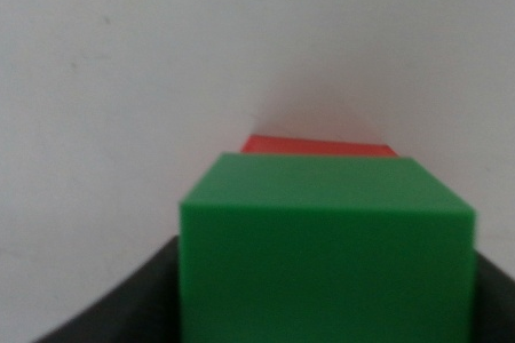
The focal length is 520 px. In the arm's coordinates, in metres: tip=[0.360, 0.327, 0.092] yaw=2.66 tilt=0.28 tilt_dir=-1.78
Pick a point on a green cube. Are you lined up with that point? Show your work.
Green cube: at (326, 264)
Where the gripper would land: (314, 275)
Gap right in the picture ≈ 0.002 m
Gap up in the picture ≈ 0.011 m
Picture right, in the arm's axes = (cos(yaw), sin(yaw)) = (cos(2.66), sin(2.66)) = (-0.886, 0.463)
Picture up, in the arm's axes = (-sin(yaw), cos(yaw)) = (-0.463, -0.886)
Move = gap right · picture right + gap up · picture up = 0.002 · (-0.886, 0.463) + 0.011 · (-0.463, -0.886) = (-0.007, -0.009) m
Goal = tip + move = (0.360, 0.327) + (-0.007, -0.009) = (0.353, 0.318) m
Distance to move = √((-0.007)² + (-0.009)²) = 0.011 m
Lined up (within 0.02 m)? 0.011 < 0.02, so yes
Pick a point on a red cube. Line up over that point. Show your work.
Red cube: at (317, 146)
Where the gripper would land: (314, 275)
Gap right in the picture ≈ -0.001 m
Gap up in the picture ≈ 0.022 m
Picture right, in the arm's axes = (cos(yaw), sin(yaw)) = (cos(2.66), sin(2.66)) = (-0.886, 0.463)
Picture up, in the arm's axes = (-sin(yaw), cos(yaw)) = (-0.463, -0.886)
Move = gap right · picture right + gap up · picture up = -0.001 · (-0.886, 0.463) + 0.022 · (-0.463, -0.886) = (-0.009, -0.020) m
Goal = tip + move = (0.360, 0.327) + (-0.009, -0.020) = (0.351, 0.307) m
Distance to move = √((-0.009)² + (-0.020)²) = 0.022 m
Lined up before moving (within 0.02 m)? 0.022 ≥ 0.02, so no
